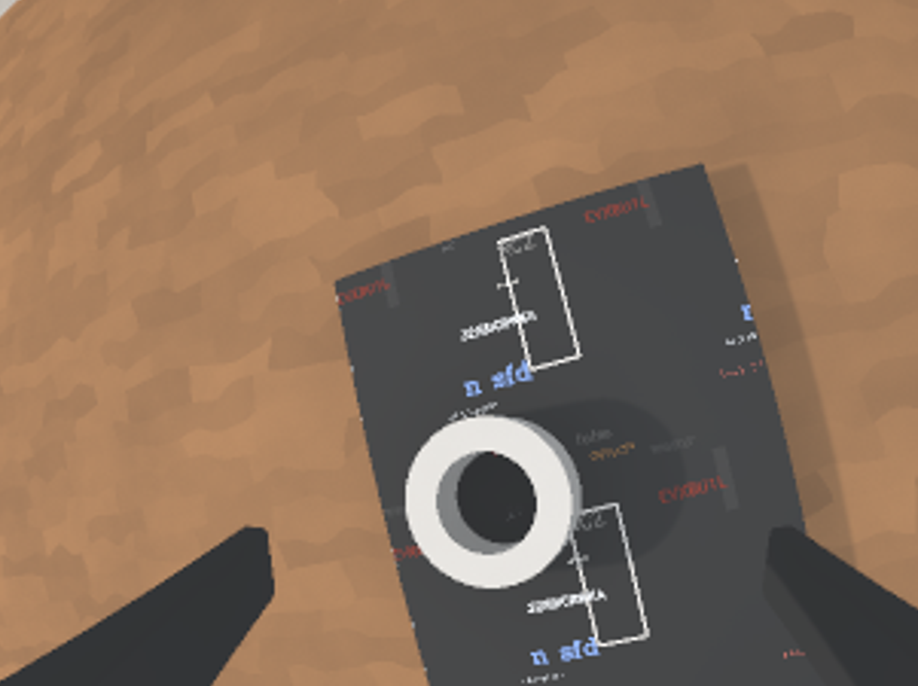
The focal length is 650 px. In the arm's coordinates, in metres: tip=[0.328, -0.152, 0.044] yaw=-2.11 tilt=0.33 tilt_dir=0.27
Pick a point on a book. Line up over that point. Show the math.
Book: pixel (660, 489)
Spot straight below the gripper: (565, 525)
Error right in the image ≈ 0.027 m
Error up in the image ≈ 0.009 m
Image right, in the arm's axes = (cos(yaw), sin(yaw)) = (cos(-2.11), sin(-2.11)) = (-0.513, -0.858)
Image up, in the arm's axes = (-sin(yaw), cos(yaw)) = (0.858, -0.513)
Move = error right · image right + error up · image up = 0.027 · (-0.513, -0.858) + 0.009 · (0.858, -0.513) = (-0.006, -0.028) m
New position = tip + move = (0.328, -0.152) + (-0.006, -0.028) = (0.322, -0.180) m
Length of the move = √((-0.006)² + (-0.028)²) = 0.029 m
Lined up to begin with (within 0.02 m)? 0.029 ≥ 0.02, so no
